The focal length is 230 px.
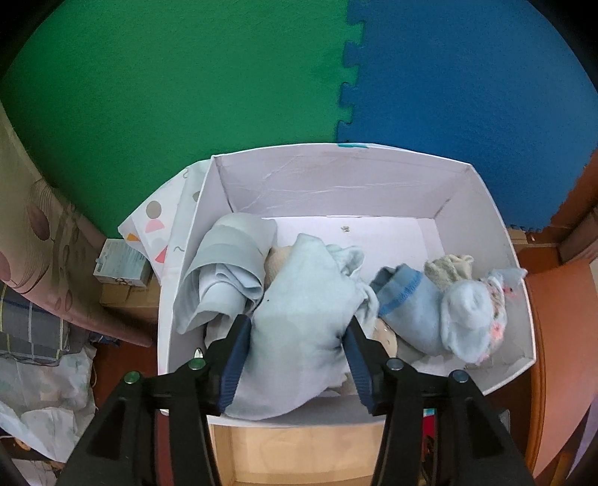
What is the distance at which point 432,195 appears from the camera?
9.51 inches

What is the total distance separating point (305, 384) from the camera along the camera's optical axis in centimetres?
10.1

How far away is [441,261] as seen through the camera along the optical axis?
0.657 feet

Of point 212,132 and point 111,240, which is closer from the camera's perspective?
point 212,132

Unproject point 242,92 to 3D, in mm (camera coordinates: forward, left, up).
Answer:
(270, 79, 244)

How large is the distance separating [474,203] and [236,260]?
25.1 centimetres

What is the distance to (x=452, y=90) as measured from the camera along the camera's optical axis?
0.766 feet

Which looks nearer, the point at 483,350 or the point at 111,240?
the point at 483,350

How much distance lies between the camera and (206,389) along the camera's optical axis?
66 mm

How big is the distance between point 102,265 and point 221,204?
0.502 m

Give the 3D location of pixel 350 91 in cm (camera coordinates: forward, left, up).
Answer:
(27.3, -8.2, 24.9)

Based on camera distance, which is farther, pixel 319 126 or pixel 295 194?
pixel 319 126

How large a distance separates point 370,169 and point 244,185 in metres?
0.136

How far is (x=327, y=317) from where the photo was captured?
104 mm

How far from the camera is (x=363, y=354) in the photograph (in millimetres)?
85

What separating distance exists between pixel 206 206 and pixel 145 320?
601mm

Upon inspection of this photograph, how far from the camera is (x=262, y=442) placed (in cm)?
27.1

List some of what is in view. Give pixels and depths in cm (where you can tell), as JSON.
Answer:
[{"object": "white cardboard box", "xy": [482, 209], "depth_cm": 18.2}, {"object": "green foam mat", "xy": [168, 94], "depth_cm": 24.5}, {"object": "pale blue garment", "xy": [299, 329], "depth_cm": 10.2}, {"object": "darker blue cuff", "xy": [401, 295], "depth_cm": 15.2}, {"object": "small carton", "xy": [120, 262], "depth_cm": 47.4}, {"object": "blue foam mat", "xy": [467, 75]}]
